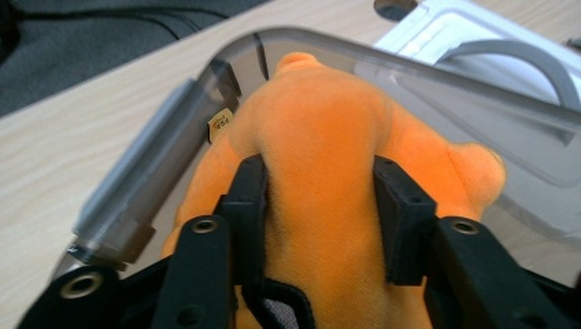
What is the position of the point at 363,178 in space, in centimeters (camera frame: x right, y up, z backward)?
(2.3, -0.4, -9.3)

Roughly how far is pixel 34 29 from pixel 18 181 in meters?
1.435

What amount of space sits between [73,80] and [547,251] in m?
1.428

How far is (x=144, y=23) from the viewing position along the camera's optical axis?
49.12 inches

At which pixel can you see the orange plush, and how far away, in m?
[322,137], 0.096 m

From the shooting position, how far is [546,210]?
22.8cm

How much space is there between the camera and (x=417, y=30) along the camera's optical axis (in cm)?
31.2

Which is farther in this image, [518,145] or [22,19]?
[22,19]

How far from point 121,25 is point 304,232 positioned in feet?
4.903

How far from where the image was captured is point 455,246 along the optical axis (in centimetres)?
6.4

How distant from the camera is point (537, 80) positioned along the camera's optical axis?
0.914 feet

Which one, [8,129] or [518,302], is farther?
[8,129]

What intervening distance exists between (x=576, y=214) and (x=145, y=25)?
4.761 ft

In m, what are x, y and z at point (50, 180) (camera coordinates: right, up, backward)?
(-0.211, -0.014, -0.258)

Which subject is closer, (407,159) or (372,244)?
(372,244)

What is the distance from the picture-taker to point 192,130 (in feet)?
0.433

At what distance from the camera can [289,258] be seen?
87 mm

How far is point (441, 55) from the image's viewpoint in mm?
292
